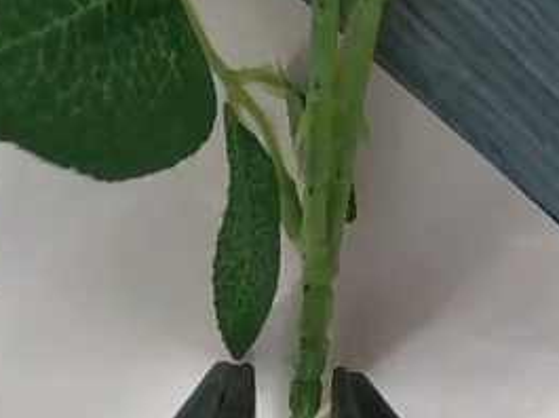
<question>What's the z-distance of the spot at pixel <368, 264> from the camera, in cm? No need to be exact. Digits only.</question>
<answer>14</answer>
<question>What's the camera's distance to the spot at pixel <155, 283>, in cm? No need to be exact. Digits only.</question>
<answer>15</answer>
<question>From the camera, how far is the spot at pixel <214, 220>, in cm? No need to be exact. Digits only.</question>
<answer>14</answer>
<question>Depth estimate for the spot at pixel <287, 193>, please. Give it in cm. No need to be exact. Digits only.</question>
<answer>14</answer>
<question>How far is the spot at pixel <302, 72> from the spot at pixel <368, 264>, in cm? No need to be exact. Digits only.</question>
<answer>4</answer>
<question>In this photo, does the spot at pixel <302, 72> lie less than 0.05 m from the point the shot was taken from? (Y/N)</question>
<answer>N.</answer>
